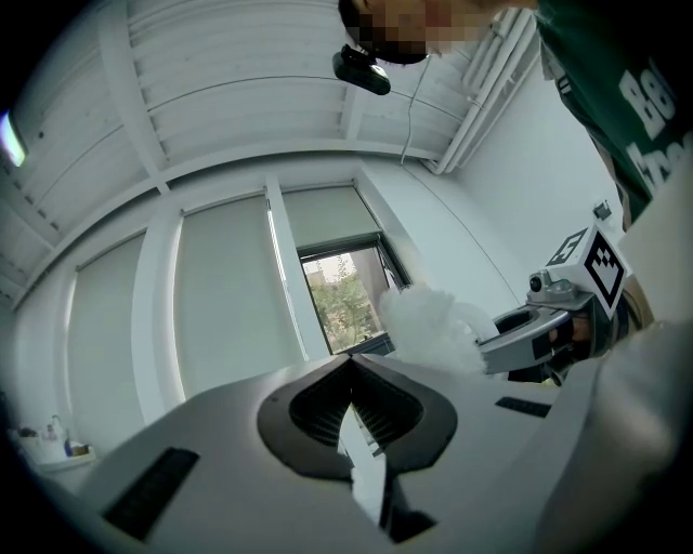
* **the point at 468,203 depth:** 62.7 inches
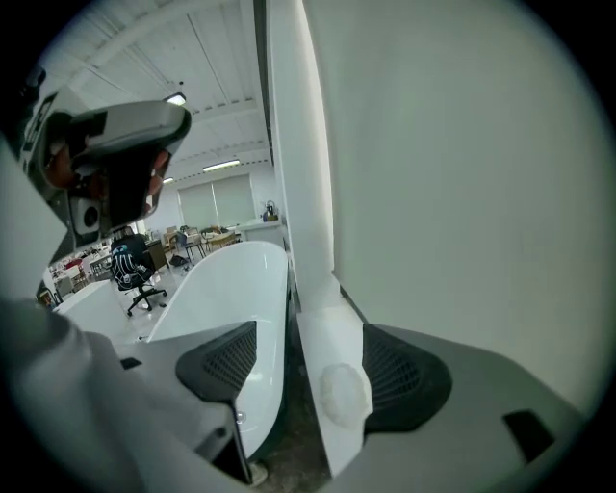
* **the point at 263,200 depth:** 206.0 inches
